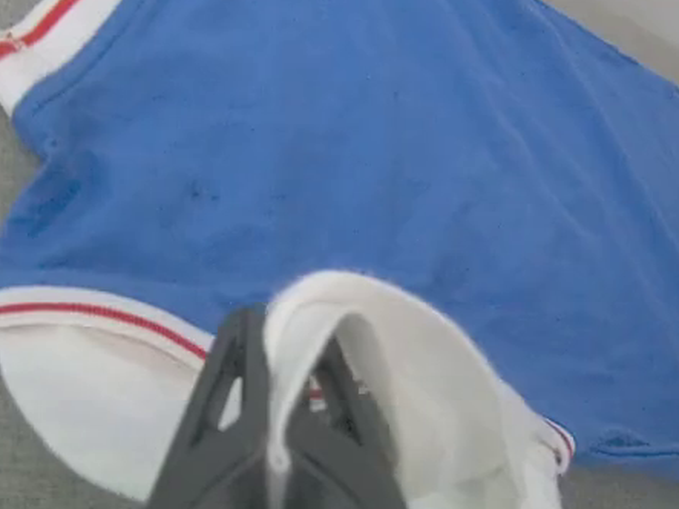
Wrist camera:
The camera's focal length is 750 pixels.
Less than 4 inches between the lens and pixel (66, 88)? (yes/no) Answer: No
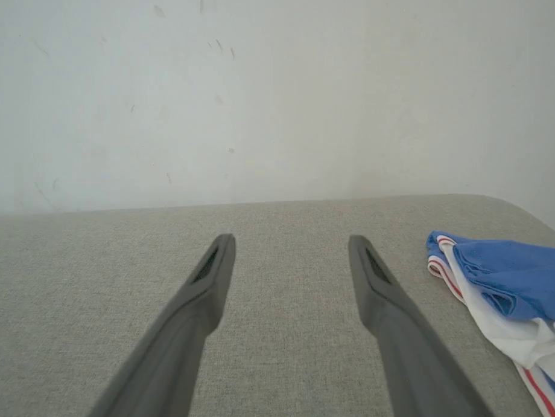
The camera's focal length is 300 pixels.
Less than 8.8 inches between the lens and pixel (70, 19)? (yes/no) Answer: No
